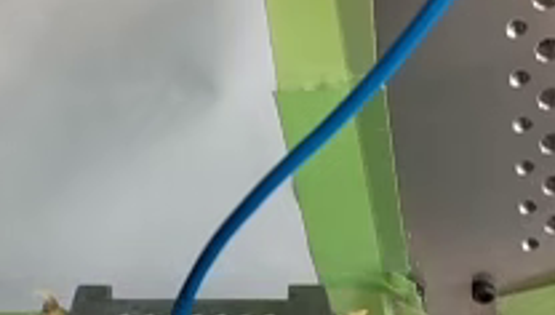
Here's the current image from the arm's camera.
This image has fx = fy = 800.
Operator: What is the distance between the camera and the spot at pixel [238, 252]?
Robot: 15.4 inches
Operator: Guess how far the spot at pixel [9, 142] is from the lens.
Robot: 15.3 inches
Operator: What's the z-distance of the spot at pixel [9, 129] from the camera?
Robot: 15.1 inches
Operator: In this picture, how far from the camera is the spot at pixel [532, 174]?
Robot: 13.2 inches
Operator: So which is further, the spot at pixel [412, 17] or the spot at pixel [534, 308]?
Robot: The spot at pixel [534, 308]
